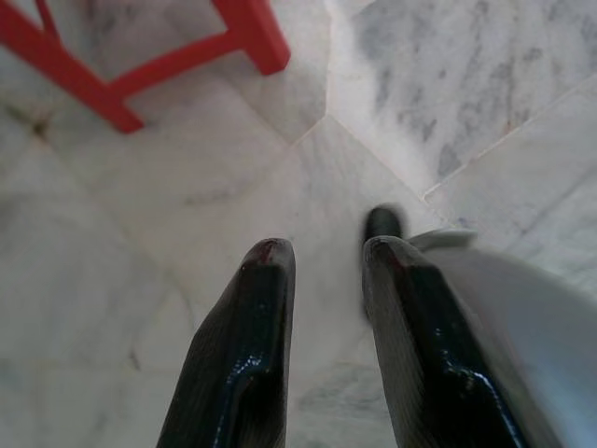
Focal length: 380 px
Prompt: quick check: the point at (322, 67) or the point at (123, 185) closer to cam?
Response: the point at (322, 67)

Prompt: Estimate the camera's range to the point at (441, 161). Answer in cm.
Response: approximately 62.4 centimeters

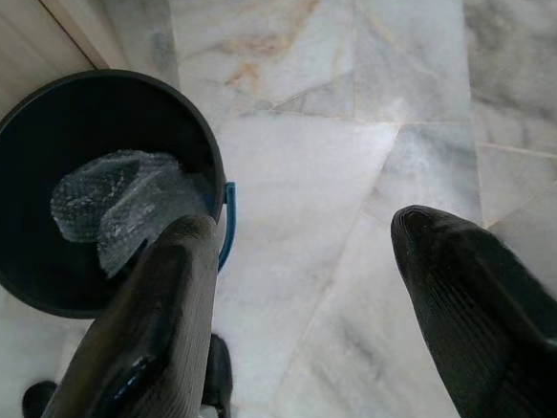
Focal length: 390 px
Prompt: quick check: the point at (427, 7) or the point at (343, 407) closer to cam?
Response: the point at (343, 407)

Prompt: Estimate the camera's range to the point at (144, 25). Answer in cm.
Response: approximately 75.8 centimeters

